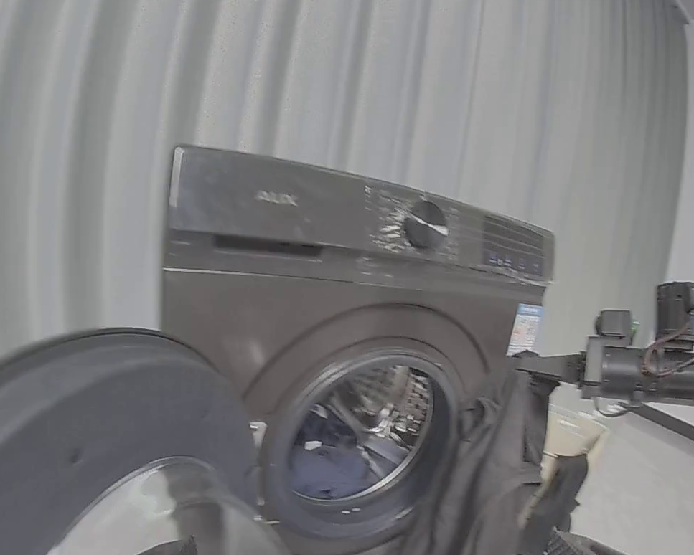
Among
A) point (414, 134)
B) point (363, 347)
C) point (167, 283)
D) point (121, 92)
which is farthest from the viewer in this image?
point (414, 134)

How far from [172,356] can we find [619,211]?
203.8 cm

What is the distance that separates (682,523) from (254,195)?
1.77m

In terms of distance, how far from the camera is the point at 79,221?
0.74 m

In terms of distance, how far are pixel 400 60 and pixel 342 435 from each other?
1022 millimetres

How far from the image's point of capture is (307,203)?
15.97 inches

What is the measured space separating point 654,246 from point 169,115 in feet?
7.98

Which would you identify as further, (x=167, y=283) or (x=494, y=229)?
(x=494, y=229)

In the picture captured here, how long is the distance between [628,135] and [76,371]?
220.4cm

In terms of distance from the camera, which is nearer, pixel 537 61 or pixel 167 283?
pixel 167 283

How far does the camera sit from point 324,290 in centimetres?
43.0

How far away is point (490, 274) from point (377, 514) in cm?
43.5

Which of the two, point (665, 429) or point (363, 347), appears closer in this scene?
point (363, 347)

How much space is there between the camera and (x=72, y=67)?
2.157 ft

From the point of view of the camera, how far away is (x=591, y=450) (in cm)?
86.7

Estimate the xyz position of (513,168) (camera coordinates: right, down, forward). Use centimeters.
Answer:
(57.5, -40.2, 124.9)

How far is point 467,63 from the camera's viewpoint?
1.11 m

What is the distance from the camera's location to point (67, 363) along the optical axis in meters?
0.15

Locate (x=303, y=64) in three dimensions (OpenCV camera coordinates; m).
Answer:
(-0.111, -0.550, 0.917)

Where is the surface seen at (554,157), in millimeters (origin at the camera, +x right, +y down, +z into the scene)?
(794, -498, 1342)

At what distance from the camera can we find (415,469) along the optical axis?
0.61m

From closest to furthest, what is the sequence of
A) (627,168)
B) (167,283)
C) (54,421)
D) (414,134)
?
(54,421) → (167,283) → (414,134) → (627,168)

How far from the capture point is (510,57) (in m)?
1.19
